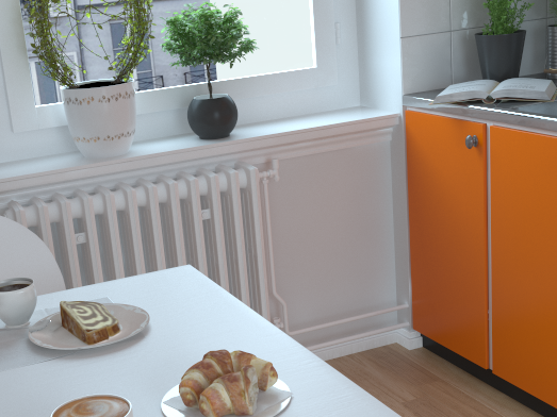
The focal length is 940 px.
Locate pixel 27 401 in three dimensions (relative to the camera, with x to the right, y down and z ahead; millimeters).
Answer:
(-336, 258, 1233)

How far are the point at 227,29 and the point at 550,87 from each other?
94 centimetres

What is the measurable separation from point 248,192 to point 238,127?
30 centimetres

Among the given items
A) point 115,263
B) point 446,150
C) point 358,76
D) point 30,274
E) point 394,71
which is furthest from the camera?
point 358,76

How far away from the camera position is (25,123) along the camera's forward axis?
278 cm

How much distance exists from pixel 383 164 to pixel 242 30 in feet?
2.10

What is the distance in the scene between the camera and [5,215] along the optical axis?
2.57 m

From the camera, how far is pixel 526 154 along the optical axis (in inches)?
99.9

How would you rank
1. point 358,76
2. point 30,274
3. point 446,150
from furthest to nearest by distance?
point 358,76
point 446,150
point 30,274

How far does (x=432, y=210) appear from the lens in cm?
298

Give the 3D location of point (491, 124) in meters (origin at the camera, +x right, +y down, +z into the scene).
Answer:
(0.59, -0.23, 2.67)

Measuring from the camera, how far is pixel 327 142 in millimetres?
3028

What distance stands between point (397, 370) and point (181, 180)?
37.6 inches

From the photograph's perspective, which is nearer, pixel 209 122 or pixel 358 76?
pixel 209 122

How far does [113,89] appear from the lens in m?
2.66

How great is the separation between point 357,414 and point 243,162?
179cm

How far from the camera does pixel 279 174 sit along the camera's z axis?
3.00 m

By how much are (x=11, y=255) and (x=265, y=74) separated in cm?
133

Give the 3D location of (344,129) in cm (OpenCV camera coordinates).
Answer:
(21, -25, 300)

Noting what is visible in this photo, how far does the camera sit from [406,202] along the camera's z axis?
3124 millimetres

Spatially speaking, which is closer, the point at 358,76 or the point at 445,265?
the point at 445,265

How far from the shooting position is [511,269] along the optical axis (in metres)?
2.68

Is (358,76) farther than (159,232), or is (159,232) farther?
(358,76)
